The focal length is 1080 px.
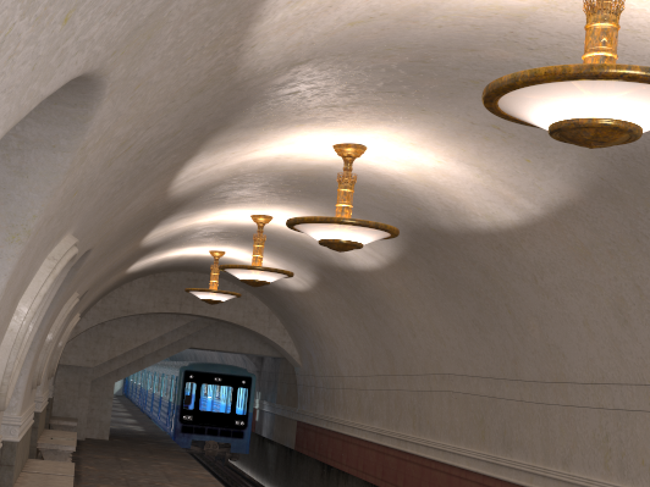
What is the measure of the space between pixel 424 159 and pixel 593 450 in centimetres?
340

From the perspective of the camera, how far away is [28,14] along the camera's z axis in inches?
88.3

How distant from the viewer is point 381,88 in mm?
7776

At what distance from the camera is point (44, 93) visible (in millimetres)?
2957

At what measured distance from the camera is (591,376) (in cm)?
1066

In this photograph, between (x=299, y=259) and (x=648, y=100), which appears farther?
(x=299, y=259)

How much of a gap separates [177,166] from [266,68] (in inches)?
94.9

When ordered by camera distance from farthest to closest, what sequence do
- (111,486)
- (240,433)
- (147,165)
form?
(240,433) → (111,486) → (147,165)

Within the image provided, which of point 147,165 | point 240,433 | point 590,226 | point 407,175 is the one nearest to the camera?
point 147,165

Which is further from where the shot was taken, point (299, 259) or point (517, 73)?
point (299, 259)

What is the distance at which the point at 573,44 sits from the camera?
21.4 ft

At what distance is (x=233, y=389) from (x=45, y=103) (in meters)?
26.3

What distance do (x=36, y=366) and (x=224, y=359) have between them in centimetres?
2506

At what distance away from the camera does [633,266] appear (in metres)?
9.06

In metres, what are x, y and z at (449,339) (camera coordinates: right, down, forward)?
(1.59, 1.25, 14.21)

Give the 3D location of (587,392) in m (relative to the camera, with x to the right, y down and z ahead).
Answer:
(2.53, 1.45, 10.82)

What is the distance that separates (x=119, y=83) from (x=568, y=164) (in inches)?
202

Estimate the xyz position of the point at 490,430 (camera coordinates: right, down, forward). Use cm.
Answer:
(200, 227, 1340)

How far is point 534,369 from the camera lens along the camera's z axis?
39.1 ft

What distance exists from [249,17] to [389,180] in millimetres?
6181

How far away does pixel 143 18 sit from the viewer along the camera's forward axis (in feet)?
11.4

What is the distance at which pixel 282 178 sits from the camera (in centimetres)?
1157

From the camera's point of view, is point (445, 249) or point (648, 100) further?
point (445, 249)
